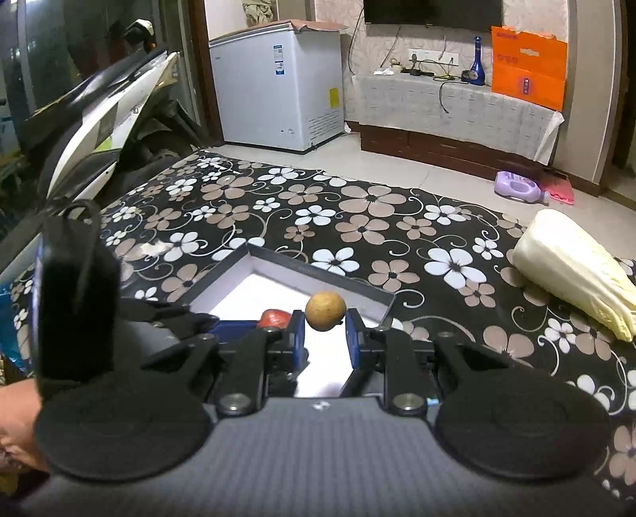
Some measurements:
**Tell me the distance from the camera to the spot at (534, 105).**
1.06 m

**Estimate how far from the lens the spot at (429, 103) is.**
1.41 m

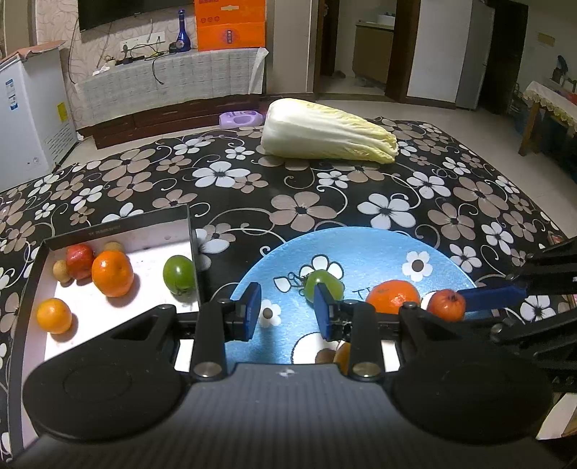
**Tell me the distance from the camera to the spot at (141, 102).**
1.34 m

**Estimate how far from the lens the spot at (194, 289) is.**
0.21 m

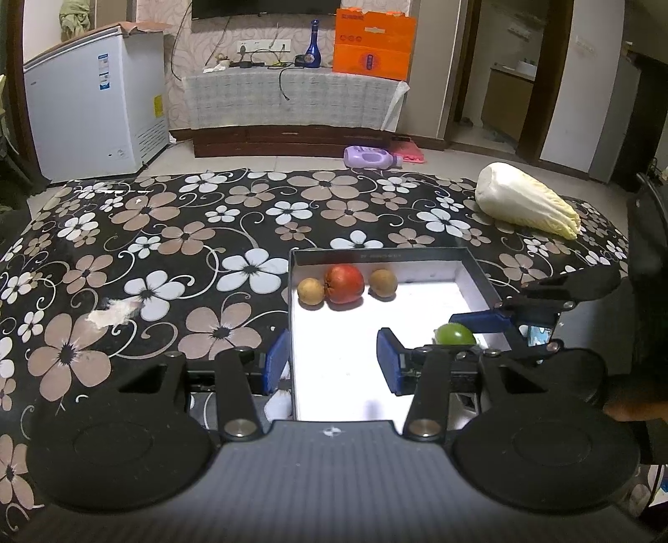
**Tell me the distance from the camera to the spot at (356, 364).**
0.23 m

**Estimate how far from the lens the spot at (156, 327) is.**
0.24 m

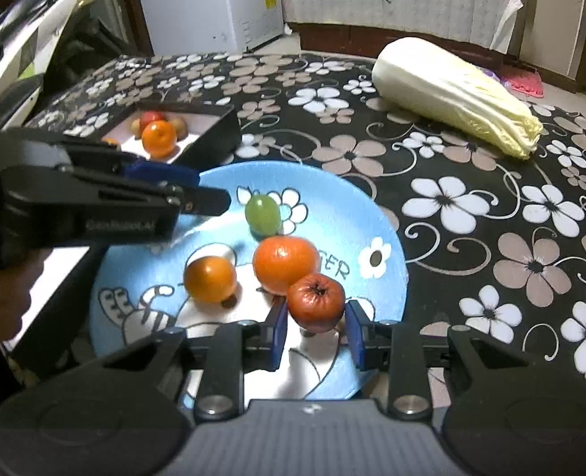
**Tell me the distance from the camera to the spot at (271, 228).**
0.24 m

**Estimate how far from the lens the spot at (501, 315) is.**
0.19 m

